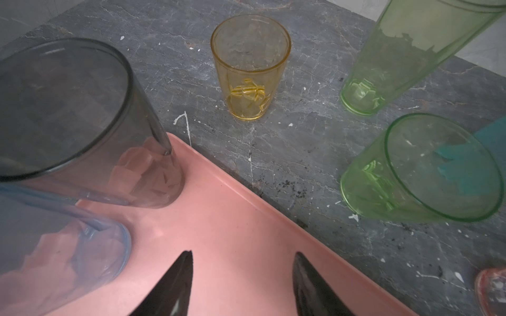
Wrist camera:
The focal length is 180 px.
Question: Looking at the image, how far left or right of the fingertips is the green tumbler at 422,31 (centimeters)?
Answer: 15.9cm to the right

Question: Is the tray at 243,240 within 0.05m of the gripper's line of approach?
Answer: no

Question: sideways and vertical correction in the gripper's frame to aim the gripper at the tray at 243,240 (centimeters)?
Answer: 0.4cm to the right and 7.5cm down

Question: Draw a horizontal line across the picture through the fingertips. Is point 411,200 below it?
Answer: no

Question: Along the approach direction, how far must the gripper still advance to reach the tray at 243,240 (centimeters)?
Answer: 7.2cm

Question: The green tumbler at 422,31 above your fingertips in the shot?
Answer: yes

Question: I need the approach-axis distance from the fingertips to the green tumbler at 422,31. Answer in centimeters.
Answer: 12.0cm

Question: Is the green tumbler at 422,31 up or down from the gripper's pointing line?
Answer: up

